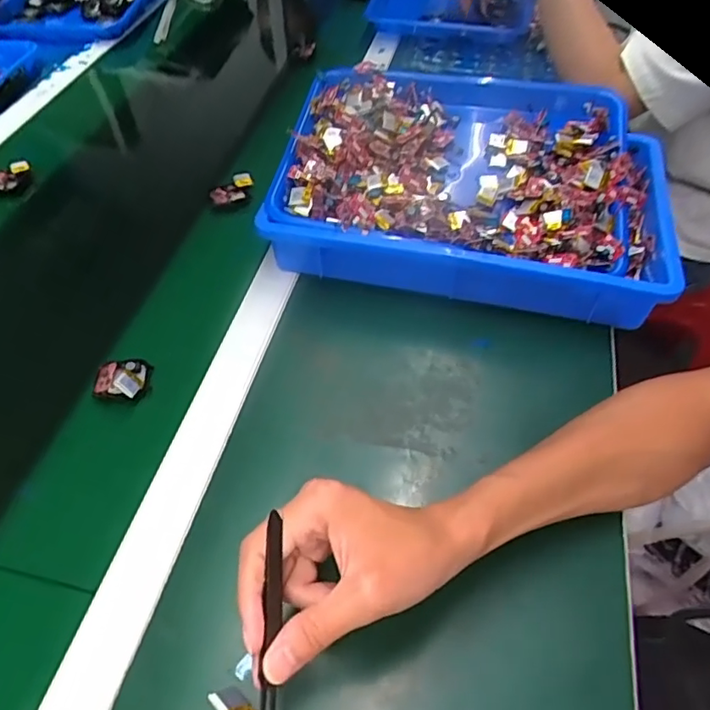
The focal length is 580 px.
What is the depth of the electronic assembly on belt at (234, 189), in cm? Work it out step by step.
Opposite edges: (213, 205), (252, 178)
Real size ≈ 5.5 cm
Size in the image = √((252 − 213)² + (205 − 178)²) = 47 px
Depth = focal length × real size ÷ size in the image = 580 × 5.5 ÷ 47 = 67.9 cm
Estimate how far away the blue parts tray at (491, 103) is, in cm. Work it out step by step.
Opposite edges: (258, 210), (684, 284)
Real size ≈ 44.0 cm
Size in the image = √((684 − 258)² + (284 − 210)²) = 432 px
Depth = focal length × real size ÷ size in the image = 580 × 44.0 ÷ 432 = 59.1 cm
